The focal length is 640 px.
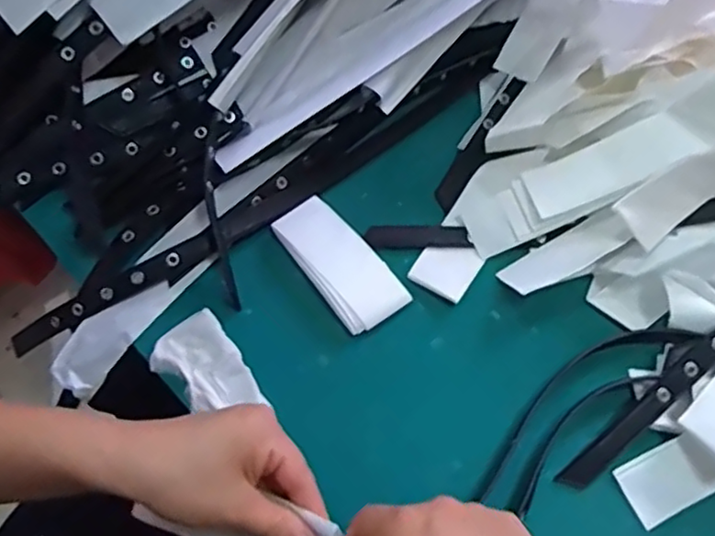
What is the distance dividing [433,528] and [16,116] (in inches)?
18.48

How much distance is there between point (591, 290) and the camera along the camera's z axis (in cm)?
53.3

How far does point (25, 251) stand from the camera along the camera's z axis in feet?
3.91

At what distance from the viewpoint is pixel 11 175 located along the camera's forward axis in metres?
0.54

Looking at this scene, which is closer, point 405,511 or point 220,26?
point 405,511

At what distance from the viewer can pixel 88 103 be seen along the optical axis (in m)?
0.53

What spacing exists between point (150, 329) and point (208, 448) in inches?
7.82

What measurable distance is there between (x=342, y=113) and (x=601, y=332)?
11.17 inches

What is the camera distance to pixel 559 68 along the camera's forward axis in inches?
22.69

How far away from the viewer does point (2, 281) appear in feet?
3.99

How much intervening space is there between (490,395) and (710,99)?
28.3 cm

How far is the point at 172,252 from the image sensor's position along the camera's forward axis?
1.651ft

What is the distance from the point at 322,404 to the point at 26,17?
1.199 feet

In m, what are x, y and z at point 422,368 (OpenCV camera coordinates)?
(0.051, 0.078, 0.498)

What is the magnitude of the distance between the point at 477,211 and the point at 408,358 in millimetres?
144

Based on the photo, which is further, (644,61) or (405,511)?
(644,61)

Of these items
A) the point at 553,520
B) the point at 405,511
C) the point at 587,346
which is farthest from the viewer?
the point at 587,346

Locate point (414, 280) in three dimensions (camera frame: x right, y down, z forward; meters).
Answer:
(0.047, 0.010, 0.529)

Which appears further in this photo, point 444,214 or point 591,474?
point 444,214

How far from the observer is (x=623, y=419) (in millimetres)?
483

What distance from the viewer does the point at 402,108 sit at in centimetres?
58.8

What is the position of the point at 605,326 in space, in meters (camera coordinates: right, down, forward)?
(0.201, 0.047, 0.525)

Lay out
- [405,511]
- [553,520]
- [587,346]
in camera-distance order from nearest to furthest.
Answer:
[405,511] < [553,520] < [587,346]
